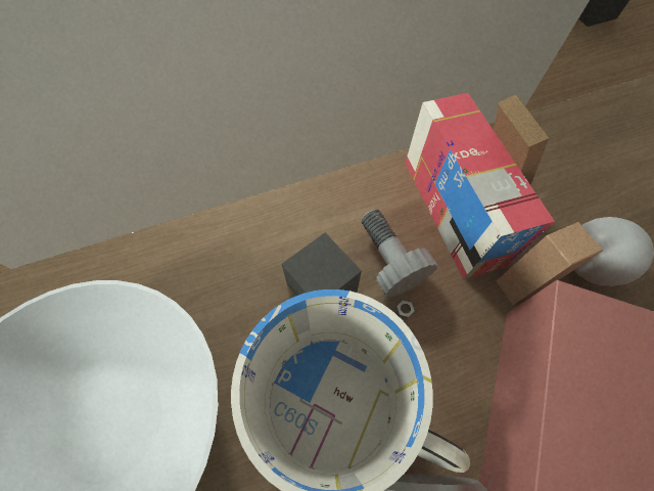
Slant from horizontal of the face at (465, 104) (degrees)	0°
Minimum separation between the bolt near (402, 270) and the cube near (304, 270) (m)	0.014 m
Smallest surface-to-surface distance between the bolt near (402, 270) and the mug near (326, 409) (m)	0.041 m
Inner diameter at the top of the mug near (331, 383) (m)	0.090 m
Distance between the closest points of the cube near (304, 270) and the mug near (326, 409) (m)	0.013 m
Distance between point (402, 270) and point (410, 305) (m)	0.042 m
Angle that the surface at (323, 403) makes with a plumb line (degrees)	90°
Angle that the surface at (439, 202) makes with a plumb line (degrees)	0°
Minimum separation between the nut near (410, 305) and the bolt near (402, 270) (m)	0.007 m
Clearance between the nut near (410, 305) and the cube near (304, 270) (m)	0.035 m
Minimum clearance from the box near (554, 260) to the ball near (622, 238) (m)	0.027 m
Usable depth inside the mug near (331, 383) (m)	0.103 m
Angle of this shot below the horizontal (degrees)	63°
